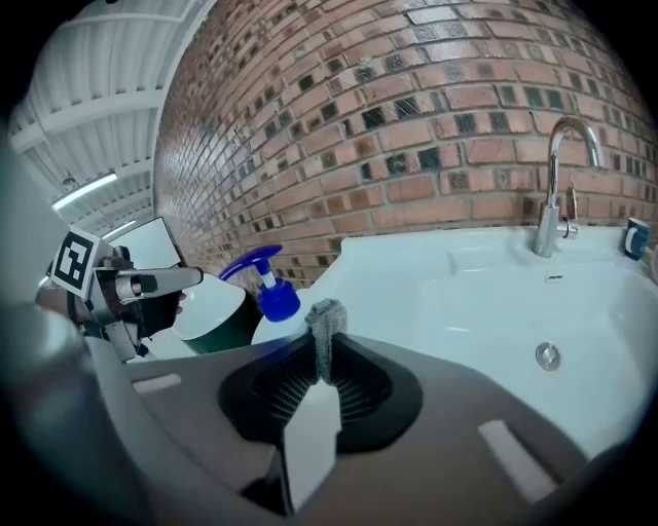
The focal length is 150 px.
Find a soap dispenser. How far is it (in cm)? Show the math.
Pixel: (272, 294)
Edge pixels: (243, 254), (299, 310)
Size in the image = sqrt((299 - 243)^2 + (310 - 254)^2) = 79 px
Real size ≈ 5.7 cm
Depth = focal length * real size / size in the image = 150 * 5.7 / 79 = 10.8 cm
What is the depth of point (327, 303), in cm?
10.1
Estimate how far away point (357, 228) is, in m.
0.43
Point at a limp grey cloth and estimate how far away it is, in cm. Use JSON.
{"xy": [326, 318], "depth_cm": 8.8}
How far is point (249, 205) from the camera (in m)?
0.62
